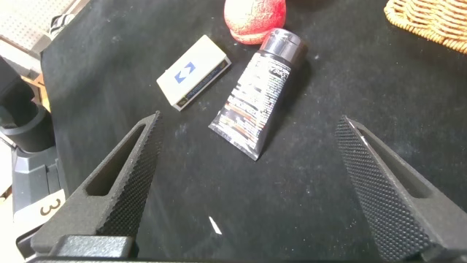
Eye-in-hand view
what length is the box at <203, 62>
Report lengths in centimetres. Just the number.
9.6
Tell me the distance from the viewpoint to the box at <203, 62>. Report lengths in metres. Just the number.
0.316
